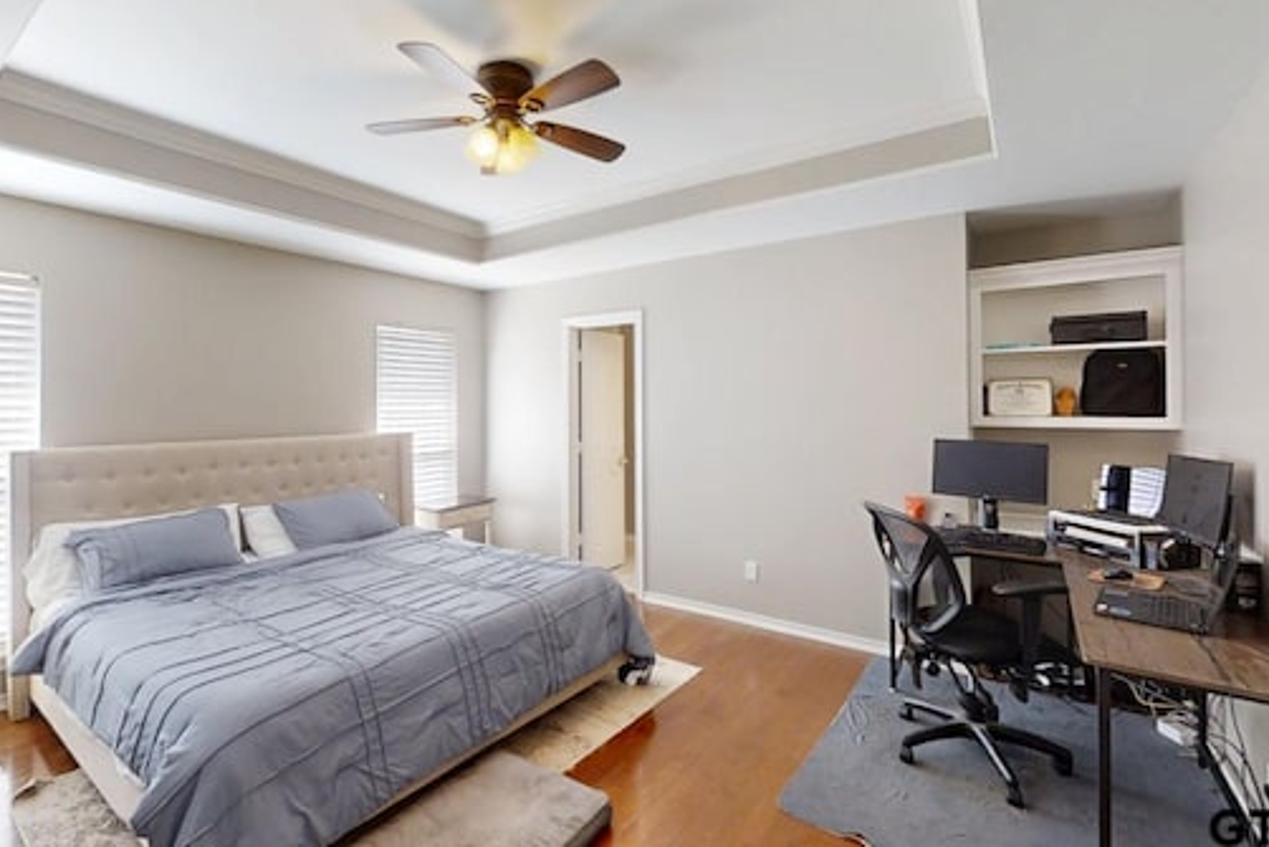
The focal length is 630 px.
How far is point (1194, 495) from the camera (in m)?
2.249
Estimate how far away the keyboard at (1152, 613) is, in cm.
197.5
